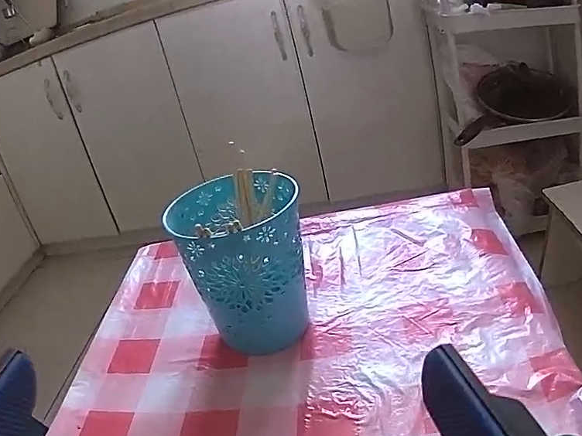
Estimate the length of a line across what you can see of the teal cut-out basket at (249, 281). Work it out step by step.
Physical size ≈ 19.0 cm
Opposite edges: (228, 176), (242, 352)
Size in pixels = √((242 − 228)² + (352 − 176)²) = 177 px
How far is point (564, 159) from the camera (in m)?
1.036
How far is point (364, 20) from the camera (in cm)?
105.5
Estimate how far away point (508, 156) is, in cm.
104.8
